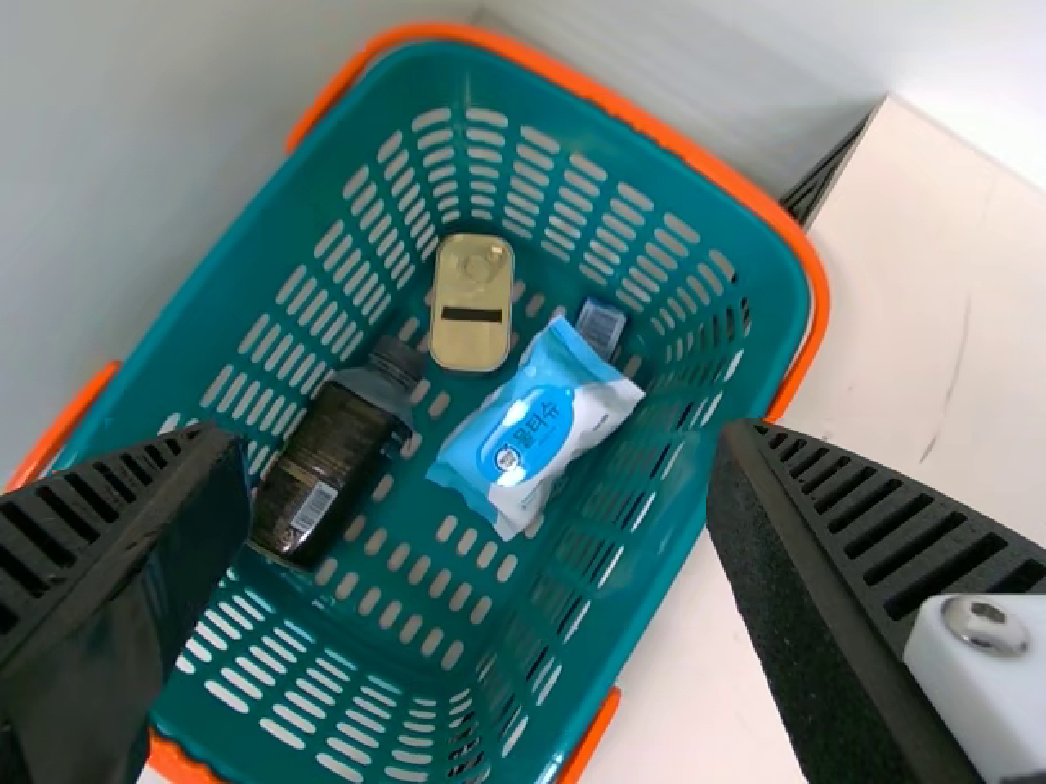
Query: If this photo were printed on thin paper and viewed from the back against a light, which side would the dark bottle @ 357,417 be on, right or left?
(1) left (2) right
Result: 2
Query: Suppose a calibration error shifted a marker from the dark bottle @ 357,417 to the wet wipes pack. In which direction is the shift, left or right?
(1) right (2) left
Result: 1
